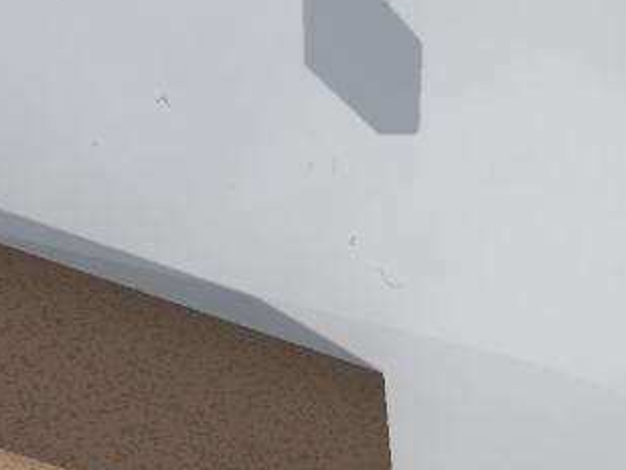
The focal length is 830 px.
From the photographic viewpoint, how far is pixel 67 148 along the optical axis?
0.209 meters

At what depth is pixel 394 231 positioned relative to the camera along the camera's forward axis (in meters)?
0.212

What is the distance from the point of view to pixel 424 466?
9.22 inches

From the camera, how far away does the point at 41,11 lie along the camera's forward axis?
0.651 ft

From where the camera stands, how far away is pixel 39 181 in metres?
0.211

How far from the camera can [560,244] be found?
0.211 meters

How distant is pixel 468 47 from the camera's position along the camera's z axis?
0.648 feet
